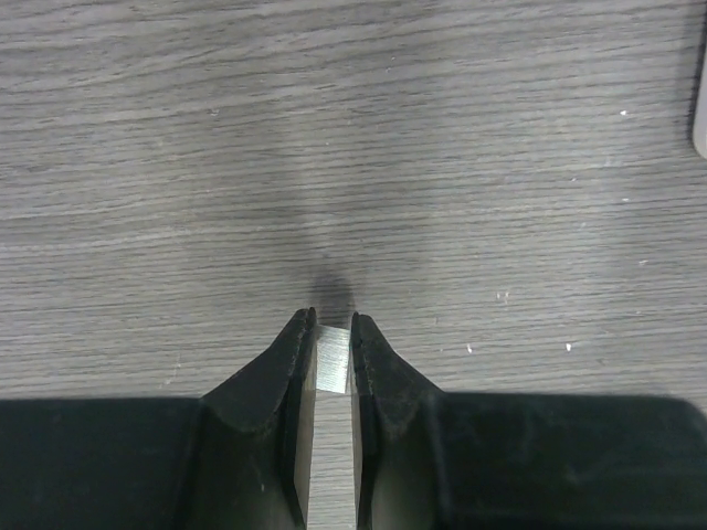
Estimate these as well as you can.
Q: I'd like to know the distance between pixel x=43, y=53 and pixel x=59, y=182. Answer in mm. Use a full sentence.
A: From pixel x=43, y=53 to pixel x=59, y=182 it is 35 millimeters.
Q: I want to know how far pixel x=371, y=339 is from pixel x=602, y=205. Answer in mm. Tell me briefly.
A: Straight-line distance, pixel x=371, y=339 to pixel x=602, y=205: 84 millimeters.
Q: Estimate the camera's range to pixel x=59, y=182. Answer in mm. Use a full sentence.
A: The camera sees pixel x=59, y=182 at a depth of 136 millimeters.
